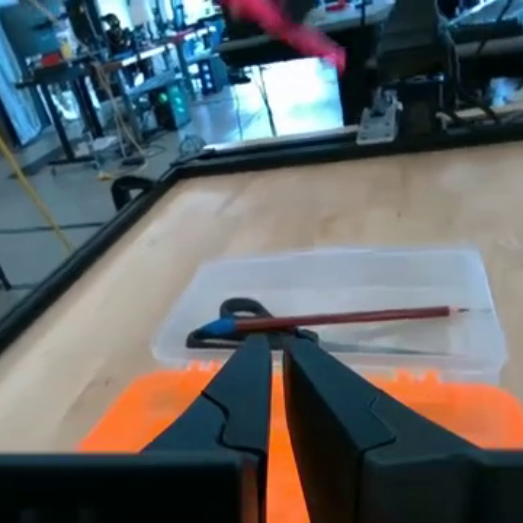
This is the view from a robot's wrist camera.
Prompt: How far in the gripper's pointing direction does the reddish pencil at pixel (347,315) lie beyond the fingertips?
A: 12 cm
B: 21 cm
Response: B

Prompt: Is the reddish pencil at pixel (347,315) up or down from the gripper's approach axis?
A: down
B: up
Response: A

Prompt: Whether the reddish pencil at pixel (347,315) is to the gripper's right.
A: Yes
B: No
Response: A

